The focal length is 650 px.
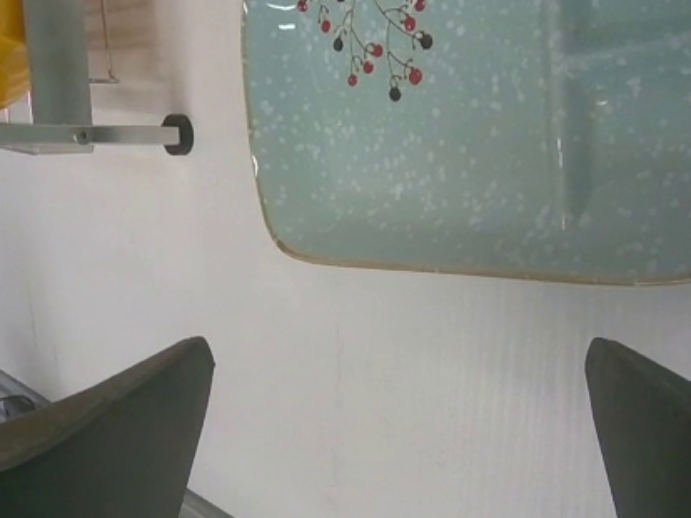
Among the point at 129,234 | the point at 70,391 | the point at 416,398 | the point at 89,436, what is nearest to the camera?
the point at 89,436

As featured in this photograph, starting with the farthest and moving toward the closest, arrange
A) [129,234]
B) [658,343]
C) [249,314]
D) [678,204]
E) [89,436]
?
1. [129,234]
2. [249,314]
3. [658,343]
4. [678,204]
5. [89,436]

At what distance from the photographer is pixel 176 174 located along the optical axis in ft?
1.317

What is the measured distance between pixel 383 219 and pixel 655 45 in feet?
0.405

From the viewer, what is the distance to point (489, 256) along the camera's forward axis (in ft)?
0.746

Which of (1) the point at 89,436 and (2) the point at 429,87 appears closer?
(1) the point at 89,436

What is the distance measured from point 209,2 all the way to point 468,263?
8.56 inches

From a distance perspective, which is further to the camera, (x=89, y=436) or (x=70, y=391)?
(x=70, y=391)

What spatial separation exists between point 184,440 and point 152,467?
1.7 centimetres

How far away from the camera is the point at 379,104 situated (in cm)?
27.1

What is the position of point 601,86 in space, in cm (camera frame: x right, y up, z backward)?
(8.1, 5.4, -20.0)

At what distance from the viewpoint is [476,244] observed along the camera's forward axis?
0.235 m

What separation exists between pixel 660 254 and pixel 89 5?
39.6cm

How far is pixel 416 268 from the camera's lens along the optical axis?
0.248 m

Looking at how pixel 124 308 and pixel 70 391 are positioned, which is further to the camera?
pixel 70 391

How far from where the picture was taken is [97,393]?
4.34 inches

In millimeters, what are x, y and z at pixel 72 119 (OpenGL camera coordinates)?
(-141, 72, -353)

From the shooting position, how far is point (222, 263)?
0.380 meters

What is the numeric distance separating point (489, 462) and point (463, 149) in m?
0.128

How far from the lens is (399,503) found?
12.01 inches

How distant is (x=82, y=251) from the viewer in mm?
510

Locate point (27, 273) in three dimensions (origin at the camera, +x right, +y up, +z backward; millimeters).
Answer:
(-280, -13, -598)

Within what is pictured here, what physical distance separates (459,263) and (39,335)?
1.605 ft
